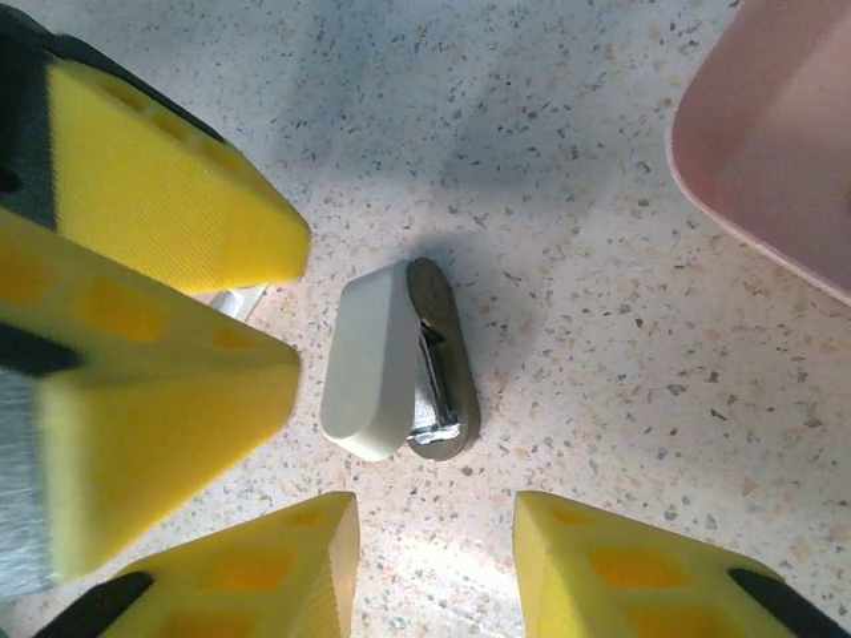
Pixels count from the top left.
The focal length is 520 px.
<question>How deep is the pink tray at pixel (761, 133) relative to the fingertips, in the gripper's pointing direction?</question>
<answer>7.7cm.</answer>
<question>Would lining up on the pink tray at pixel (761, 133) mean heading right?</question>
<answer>Yep.</answer>
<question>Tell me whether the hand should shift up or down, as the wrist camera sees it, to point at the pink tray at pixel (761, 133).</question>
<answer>Up.</answer>
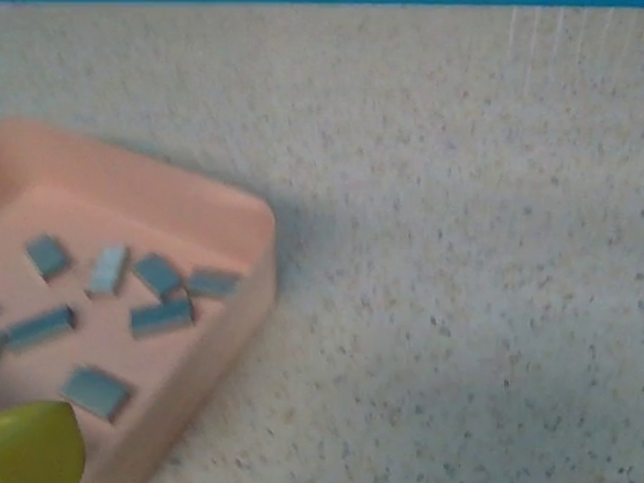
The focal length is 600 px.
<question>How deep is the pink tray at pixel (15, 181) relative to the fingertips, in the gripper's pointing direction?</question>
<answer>21.9cm.</answer>
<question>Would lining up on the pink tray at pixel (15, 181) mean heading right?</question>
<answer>Nope.</answer>
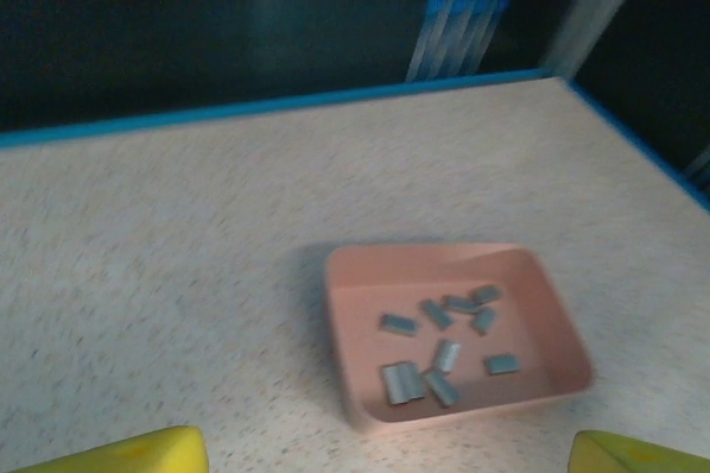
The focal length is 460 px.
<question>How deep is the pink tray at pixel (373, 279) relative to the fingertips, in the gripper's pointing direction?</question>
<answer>25.8cm.</answer>
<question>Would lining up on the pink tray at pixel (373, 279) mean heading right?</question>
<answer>Nope.</answer>
